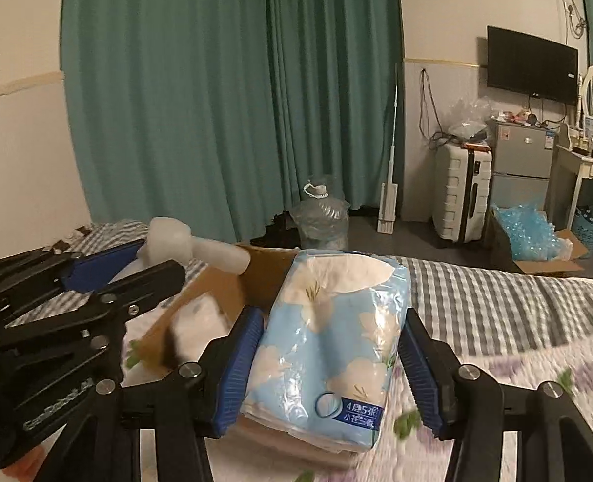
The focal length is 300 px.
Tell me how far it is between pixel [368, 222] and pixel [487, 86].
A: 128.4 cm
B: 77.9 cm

A

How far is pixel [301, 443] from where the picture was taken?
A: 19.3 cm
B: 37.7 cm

A

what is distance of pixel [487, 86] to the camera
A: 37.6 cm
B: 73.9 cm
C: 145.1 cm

C

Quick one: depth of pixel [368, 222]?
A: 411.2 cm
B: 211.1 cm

B

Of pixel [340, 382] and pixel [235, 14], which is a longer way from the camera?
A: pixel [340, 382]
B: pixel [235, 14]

B

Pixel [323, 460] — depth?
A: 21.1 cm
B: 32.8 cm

A

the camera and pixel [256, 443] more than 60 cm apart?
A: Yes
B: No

B

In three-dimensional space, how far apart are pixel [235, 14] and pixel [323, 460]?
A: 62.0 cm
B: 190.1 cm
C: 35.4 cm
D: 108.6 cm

B

